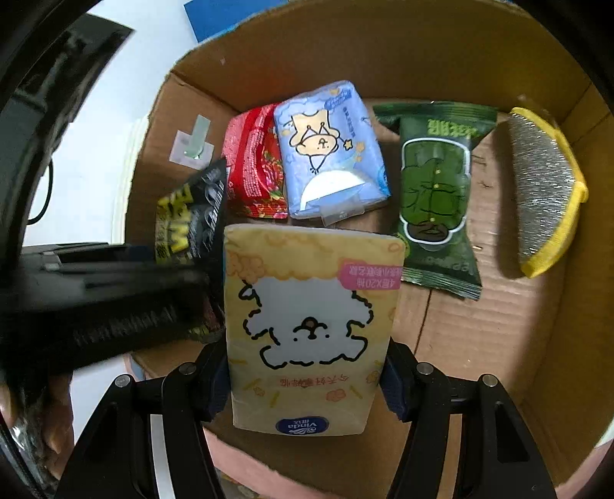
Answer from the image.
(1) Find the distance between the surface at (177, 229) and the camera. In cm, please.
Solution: 12.5 cm
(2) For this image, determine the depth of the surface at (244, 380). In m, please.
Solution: 0.084 m
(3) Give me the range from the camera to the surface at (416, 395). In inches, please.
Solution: 2.5 in
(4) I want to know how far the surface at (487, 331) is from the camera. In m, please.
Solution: 0.128 m
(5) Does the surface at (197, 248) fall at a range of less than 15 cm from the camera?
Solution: Yes
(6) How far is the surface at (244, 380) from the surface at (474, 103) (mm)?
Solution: 235 mm
